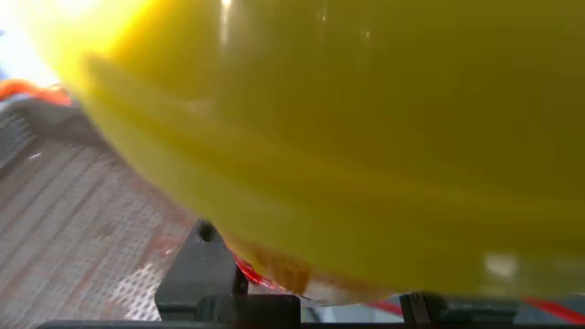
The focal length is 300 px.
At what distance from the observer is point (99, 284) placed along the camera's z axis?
41.7cm

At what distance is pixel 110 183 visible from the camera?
0.505m

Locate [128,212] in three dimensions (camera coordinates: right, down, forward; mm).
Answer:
(-261, 73, 475)

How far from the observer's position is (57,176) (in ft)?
1.679

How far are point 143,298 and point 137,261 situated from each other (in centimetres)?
5.5

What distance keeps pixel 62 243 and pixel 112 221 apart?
7.5 cm

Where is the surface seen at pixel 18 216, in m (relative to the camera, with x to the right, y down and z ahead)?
(-0.439, 0.079, 0.476)

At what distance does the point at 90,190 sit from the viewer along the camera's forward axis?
498 millimetres

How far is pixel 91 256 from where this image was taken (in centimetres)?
43.9

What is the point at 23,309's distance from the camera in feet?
1.313

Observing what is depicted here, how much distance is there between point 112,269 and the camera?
1.403 feet

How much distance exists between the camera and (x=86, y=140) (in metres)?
0.552

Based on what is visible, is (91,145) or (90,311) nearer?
(90,311)

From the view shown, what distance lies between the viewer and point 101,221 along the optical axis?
1.535ft

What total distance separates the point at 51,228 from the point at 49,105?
23.4 cm

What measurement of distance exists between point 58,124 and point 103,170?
0.494 feet

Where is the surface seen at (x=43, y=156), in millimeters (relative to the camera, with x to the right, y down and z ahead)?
(-448, -18, 533)

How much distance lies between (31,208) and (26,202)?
1.8 centimetres

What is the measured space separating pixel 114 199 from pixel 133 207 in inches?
1.53
